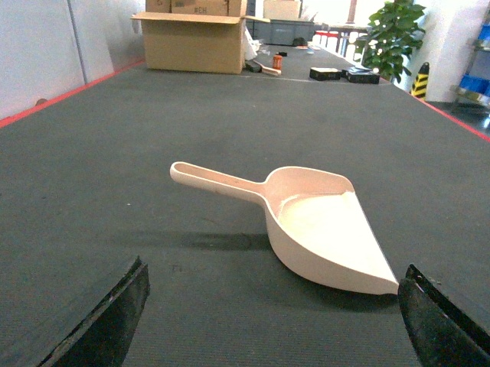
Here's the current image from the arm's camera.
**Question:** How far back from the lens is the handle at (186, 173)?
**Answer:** Approx. 0.404 m

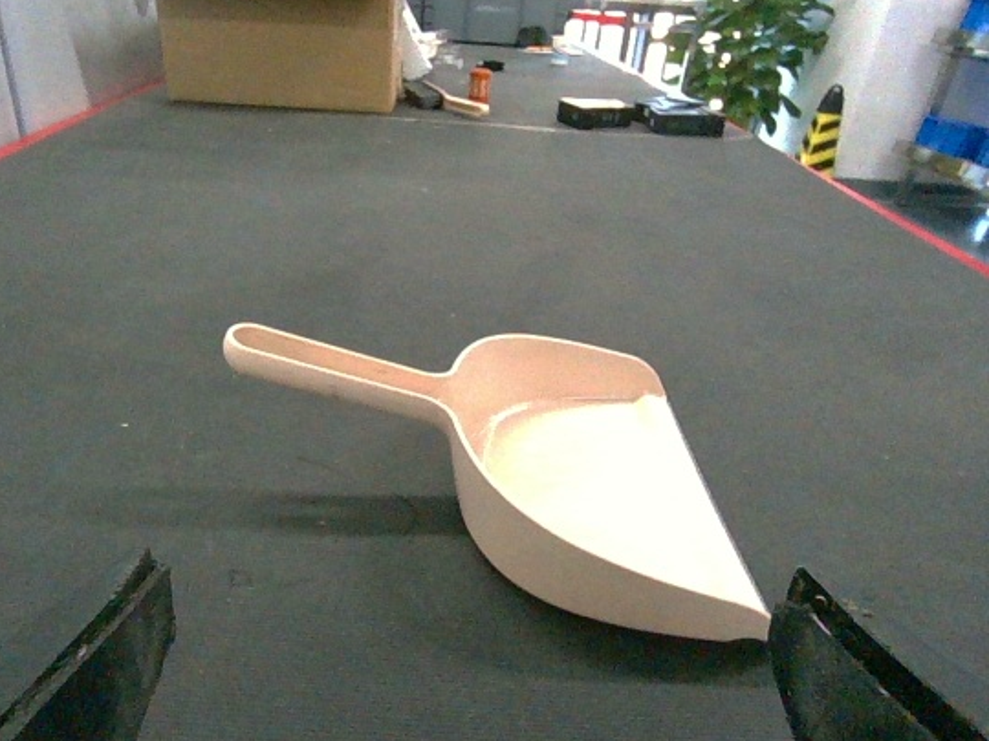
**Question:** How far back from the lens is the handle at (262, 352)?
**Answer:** Approx. 0.398 m

